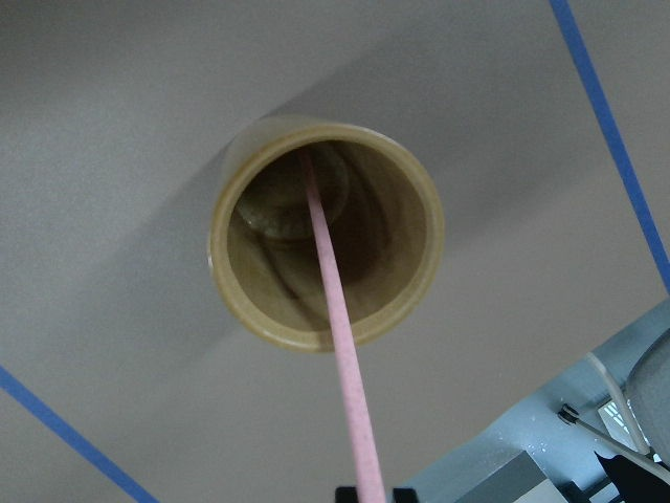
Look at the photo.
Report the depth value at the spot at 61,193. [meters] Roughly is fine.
0.26
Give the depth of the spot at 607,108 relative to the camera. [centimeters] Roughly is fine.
31
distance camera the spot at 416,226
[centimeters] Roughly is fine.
18
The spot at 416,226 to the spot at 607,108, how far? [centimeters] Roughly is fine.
21
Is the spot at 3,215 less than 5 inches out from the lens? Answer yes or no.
No.
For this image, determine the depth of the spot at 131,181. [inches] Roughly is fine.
11
